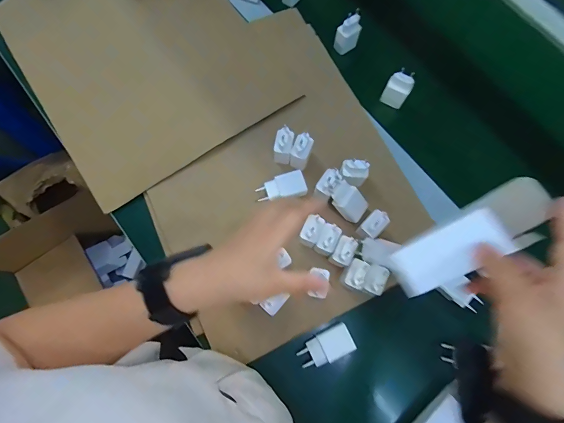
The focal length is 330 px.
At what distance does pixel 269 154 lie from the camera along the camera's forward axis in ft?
1.84

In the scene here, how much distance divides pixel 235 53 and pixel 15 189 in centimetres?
95.4

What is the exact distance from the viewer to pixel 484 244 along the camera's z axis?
273 mm

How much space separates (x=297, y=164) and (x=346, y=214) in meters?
0.12

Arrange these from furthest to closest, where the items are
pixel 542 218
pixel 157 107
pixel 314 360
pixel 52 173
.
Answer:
pixel 52 173
pixel 157 107
pixel 314 360
pixel 542 218

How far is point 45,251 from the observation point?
0.91 meters

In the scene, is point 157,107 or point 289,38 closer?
point 157,107

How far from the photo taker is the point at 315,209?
1.701ft

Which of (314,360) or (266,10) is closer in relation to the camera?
(314,360)

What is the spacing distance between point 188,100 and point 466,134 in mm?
497

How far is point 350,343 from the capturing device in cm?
46.2

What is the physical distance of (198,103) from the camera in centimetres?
62.8

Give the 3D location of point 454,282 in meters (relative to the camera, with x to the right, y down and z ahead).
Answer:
(0.257, 0.106, 0.493)

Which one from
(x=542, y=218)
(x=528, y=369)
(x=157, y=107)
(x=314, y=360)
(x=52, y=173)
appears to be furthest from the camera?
(x=52, y=173)

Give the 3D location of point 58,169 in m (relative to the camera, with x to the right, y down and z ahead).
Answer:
(-0.684, -0.128, 1.010)

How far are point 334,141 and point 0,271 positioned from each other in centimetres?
90.6

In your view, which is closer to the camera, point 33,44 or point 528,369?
point 528,369

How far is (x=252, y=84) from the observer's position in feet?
2.24

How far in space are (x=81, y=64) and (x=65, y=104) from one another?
0.296 ft

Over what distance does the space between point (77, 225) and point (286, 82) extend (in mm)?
692

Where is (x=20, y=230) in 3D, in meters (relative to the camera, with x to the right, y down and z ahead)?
(-0.620, 0.044, 0.783)

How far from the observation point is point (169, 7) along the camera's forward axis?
0.69 metres

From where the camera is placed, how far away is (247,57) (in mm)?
650
